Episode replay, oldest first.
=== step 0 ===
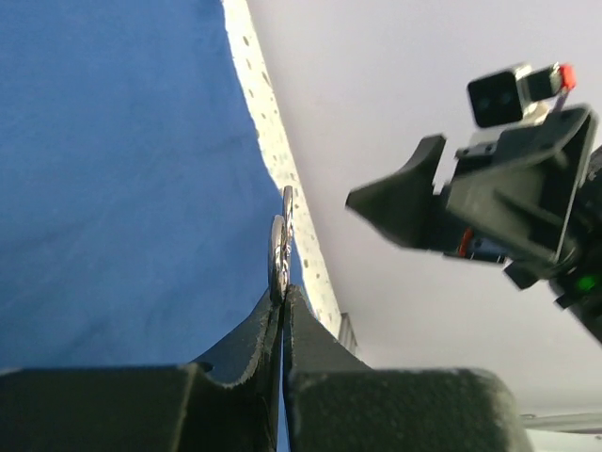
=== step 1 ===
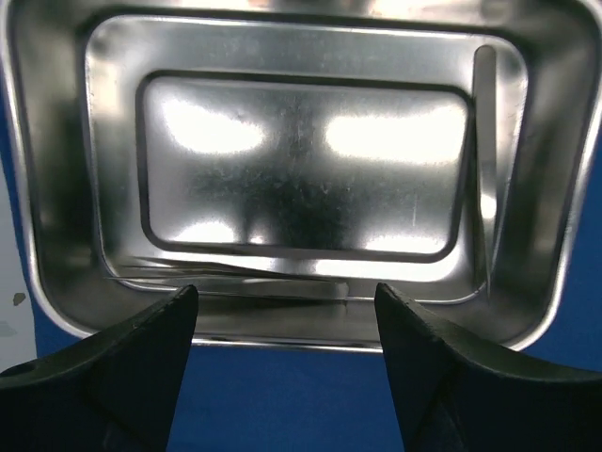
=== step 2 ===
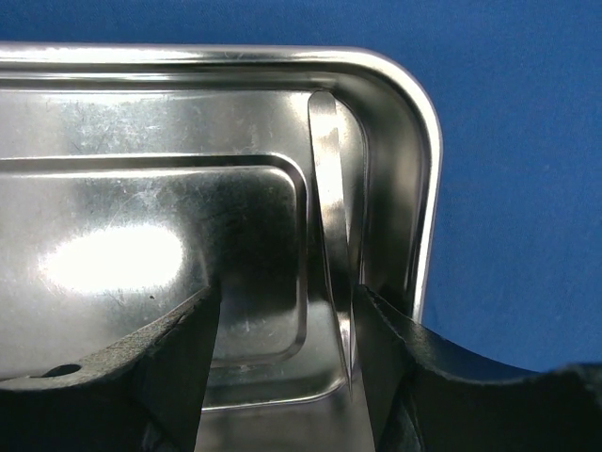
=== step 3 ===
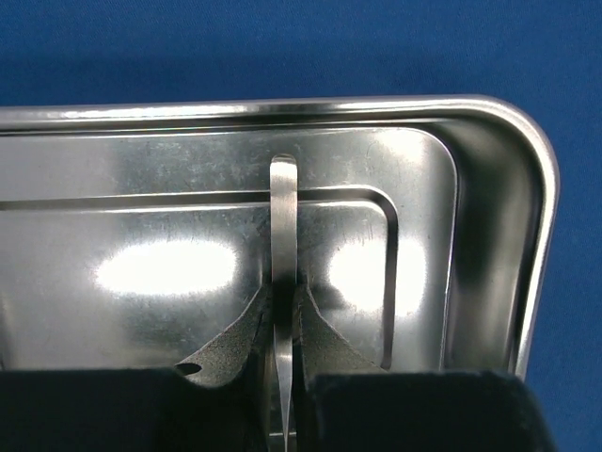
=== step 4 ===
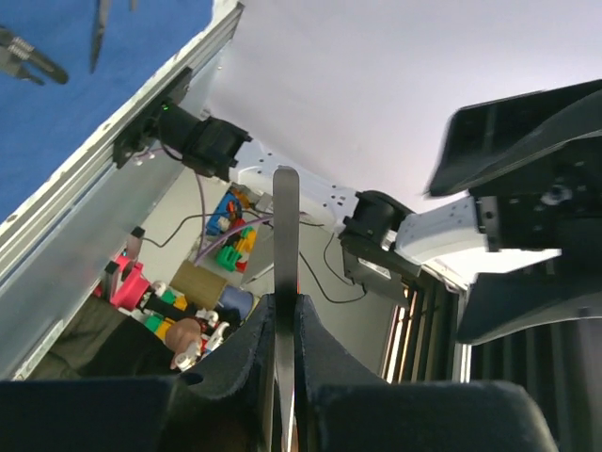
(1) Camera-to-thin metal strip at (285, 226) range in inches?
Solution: 4.4
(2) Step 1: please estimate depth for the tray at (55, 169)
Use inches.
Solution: 6.8
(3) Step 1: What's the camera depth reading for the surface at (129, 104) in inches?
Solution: 7.2
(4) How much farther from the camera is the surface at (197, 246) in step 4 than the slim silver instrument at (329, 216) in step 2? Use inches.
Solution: 78.8
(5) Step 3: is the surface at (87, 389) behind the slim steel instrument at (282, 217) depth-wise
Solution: Nope
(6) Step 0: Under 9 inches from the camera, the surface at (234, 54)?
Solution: Nope
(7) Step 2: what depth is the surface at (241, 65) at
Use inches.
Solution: 4.4
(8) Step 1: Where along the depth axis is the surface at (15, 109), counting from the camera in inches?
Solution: 6.1
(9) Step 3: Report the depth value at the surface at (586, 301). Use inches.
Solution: 6.3
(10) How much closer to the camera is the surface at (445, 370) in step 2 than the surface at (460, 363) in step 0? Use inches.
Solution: 25.9
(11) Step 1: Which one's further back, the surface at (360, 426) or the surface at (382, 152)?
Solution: surface at (360, 426)
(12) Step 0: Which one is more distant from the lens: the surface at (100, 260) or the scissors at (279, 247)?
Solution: surface at (100, 260)
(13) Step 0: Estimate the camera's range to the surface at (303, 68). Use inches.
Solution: 23.7
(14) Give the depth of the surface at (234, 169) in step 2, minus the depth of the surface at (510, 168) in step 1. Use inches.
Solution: -2.3
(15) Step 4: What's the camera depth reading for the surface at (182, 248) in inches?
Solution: 81.2
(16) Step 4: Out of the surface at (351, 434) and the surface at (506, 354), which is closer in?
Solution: surface at (351, 434)
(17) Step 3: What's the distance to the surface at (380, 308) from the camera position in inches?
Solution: 6.1
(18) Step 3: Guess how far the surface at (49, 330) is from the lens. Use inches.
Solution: 6.0
